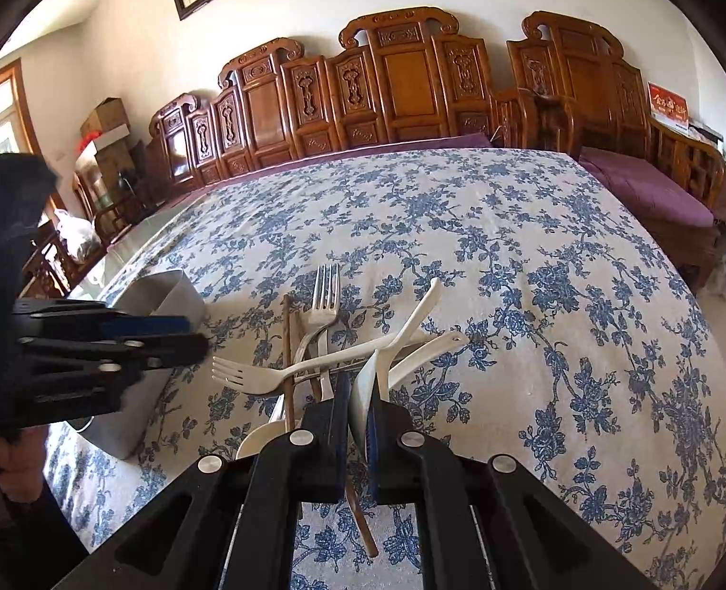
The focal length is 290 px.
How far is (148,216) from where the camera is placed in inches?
54.57

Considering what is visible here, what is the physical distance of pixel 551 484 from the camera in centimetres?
11.1

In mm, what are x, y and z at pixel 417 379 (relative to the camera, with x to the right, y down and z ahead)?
(37, 56, 187)

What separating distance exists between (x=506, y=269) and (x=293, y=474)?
24.6 cm

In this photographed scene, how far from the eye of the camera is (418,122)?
3.478 ft

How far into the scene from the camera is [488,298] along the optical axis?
22.7 cm

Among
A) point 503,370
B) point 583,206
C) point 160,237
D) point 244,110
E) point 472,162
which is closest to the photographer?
point 503,370

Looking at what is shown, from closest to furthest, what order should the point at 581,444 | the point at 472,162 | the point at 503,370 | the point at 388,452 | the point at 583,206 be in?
1. the point at 388,452
2. the point at 581,444
3. the point at 503,370
4. the point at 583,206
5. the point at 472,162

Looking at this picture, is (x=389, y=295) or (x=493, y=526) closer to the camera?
(x=493, y=526)

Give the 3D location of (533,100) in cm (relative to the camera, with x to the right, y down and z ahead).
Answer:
(40.5, -46.7, 49.4)

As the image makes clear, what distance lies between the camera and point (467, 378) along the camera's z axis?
17.9 centimetres

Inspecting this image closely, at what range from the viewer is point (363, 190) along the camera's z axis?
1.478 feet

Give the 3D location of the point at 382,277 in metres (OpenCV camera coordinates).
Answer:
(0.018, -0.016, 0.275)

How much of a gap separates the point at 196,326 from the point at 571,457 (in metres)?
0.34

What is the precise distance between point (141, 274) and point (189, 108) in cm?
147.1

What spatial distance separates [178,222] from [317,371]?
2.150 feet

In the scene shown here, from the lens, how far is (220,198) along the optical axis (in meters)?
0.65

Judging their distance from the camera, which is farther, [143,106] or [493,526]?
[143,106]

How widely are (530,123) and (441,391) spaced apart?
2.206 feet

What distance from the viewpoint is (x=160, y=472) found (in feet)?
0.51

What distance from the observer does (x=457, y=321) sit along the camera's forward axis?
0.22 meters

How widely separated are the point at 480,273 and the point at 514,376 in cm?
11.0

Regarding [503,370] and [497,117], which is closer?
[503,370]
